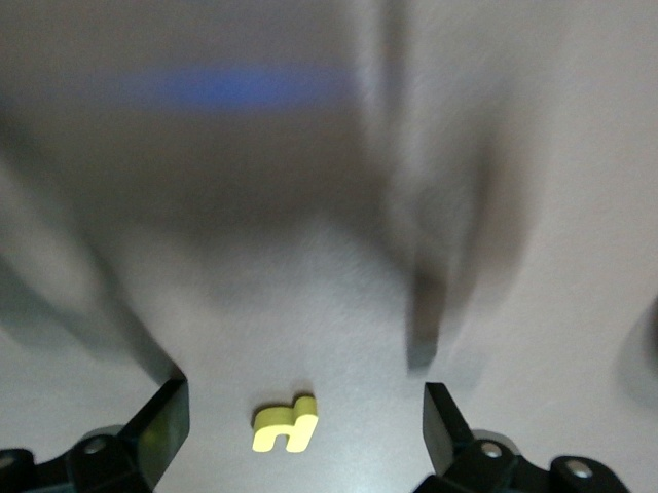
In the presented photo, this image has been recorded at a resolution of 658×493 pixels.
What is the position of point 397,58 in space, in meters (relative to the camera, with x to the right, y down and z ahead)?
(0.013, -0.038, 0.079)

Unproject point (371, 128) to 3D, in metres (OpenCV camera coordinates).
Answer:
(0.009, -0.027, 0.088)

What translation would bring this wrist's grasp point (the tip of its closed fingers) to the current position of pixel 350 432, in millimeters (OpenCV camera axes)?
(19, 22, 19)

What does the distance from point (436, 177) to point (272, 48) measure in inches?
1.87

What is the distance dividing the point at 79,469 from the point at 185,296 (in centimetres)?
4.9

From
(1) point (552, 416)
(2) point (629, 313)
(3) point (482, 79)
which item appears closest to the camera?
(3) point (482, 79)

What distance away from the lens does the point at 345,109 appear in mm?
85

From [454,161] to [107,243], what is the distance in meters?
0.090

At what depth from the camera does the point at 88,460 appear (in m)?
0.100

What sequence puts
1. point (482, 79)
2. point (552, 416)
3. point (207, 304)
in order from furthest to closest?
1. point (552, 416)
2. point (207, 304)
3. point (482, 79)

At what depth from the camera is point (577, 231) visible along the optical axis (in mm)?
113

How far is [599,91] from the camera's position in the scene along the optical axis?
0.086 meters

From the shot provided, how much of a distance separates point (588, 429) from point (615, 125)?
0.580ft

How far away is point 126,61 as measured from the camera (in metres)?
0.075

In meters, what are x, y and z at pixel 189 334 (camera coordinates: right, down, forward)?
(-0.046, 0.027, 0.128)

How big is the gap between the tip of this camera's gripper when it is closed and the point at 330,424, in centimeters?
2.1

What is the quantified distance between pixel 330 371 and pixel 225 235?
71 mm

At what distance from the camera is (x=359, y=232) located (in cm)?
10.7

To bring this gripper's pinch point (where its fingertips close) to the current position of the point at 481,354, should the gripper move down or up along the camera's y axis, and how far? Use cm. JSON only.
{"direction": "up", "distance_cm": 2.3}

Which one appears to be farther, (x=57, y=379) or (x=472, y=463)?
(x=57, y=379)

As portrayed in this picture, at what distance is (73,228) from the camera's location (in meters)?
0.098

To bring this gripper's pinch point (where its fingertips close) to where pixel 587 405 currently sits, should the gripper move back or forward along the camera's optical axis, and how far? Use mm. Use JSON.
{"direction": "forward", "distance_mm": 20}

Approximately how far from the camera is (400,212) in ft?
0.339

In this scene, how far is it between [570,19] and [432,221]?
51 mm

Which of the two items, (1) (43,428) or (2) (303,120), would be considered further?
(1) (43,428)

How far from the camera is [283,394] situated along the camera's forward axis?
156mm

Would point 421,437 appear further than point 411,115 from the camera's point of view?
Yes
